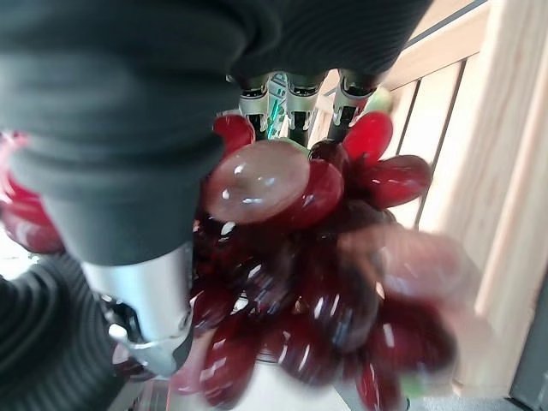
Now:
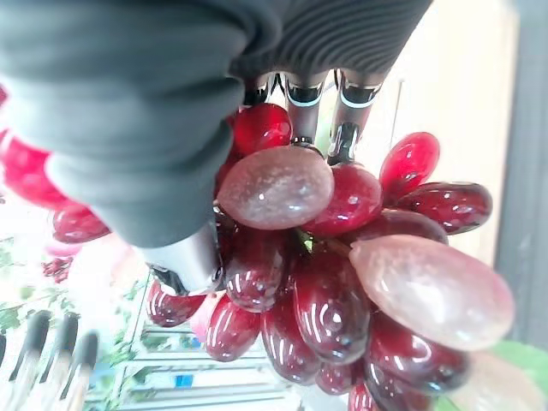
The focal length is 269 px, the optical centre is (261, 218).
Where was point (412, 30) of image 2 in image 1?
on the gripper
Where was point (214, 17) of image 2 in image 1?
on the gripper
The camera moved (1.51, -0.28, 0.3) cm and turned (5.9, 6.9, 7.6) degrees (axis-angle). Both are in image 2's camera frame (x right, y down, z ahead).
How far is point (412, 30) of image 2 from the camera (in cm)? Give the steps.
Same point in image 1: it moves with the camera, so can't triangulate
Depth by eye ~ 6.9 cm
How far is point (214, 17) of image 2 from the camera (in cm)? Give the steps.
Same point in image 1: it moves with the camera, so can't triangulate
Depth by eye ~ 4.2 cm
